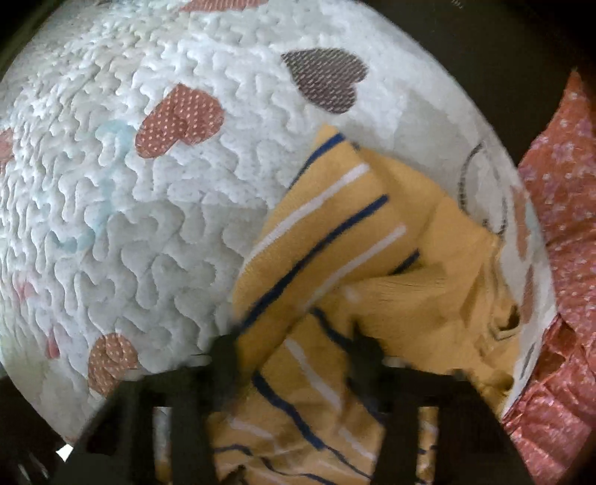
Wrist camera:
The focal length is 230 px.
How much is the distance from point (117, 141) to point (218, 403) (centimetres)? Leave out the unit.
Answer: 16
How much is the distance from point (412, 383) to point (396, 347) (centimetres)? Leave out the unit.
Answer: 5
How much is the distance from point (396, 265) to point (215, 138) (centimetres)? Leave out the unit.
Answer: 13
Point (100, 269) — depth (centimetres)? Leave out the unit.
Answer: 10
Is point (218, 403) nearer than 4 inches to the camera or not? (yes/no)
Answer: Yes.
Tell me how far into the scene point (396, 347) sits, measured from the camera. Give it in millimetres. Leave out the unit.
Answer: 108
